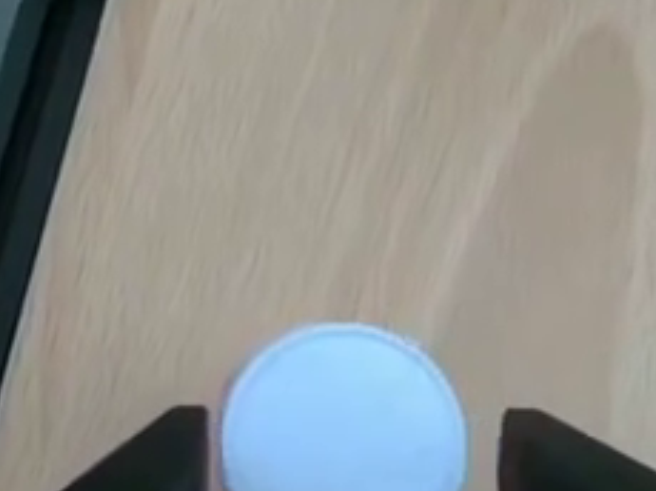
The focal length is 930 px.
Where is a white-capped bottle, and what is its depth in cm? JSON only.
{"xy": [343, 449], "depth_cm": 9.4}
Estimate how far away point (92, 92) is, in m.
0.168
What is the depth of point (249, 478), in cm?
9.3
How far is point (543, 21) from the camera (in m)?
0.179
